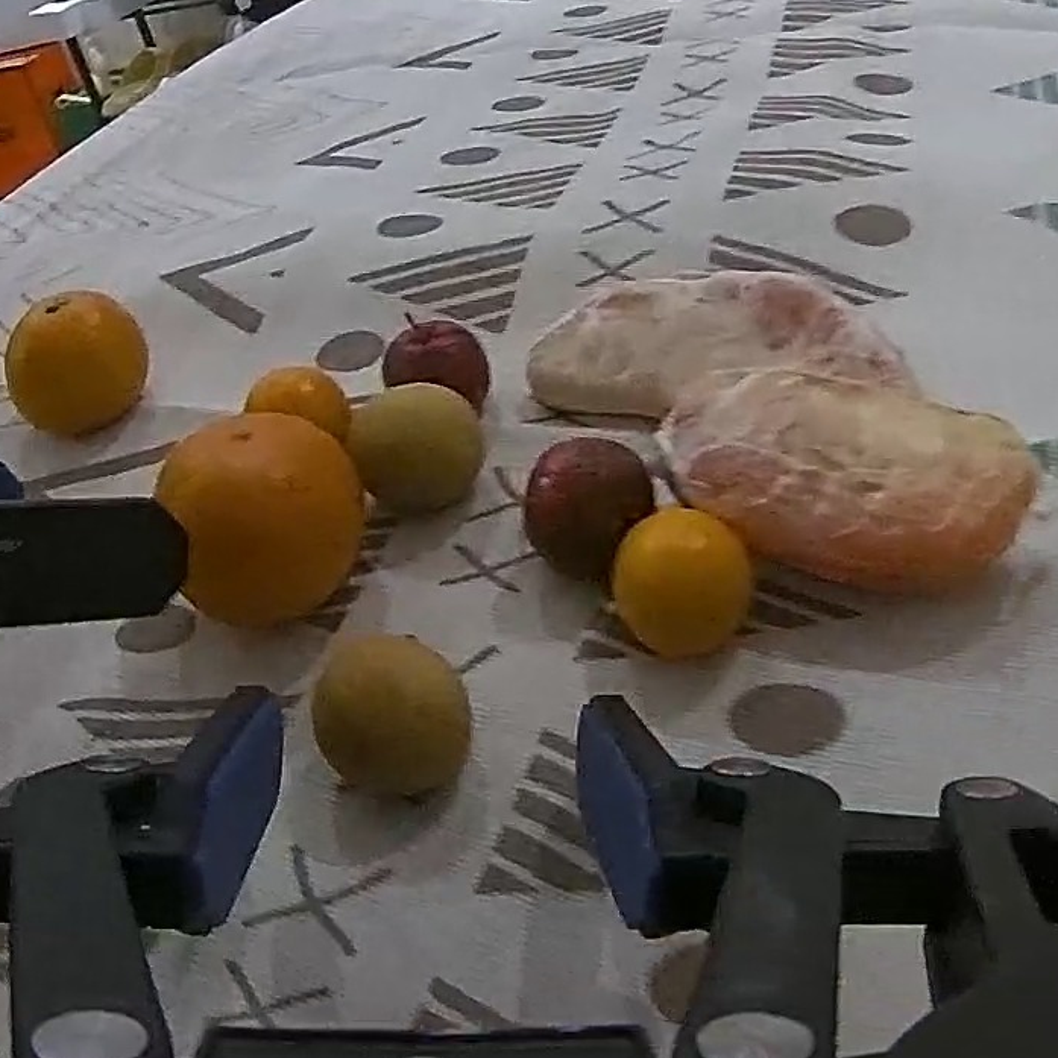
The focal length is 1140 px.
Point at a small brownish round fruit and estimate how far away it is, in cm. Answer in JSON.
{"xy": [591, 486], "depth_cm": 19.9}
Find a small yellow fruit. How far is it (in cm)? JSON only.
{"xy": [389, 705], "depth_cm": 17.5}
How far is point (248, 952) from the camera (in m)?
0.162
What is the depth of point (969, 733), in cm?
15.9
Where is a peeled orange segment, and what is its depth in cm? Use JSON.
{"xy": [861, 486], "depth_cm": 18.0}
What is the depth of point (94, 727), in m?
0.208
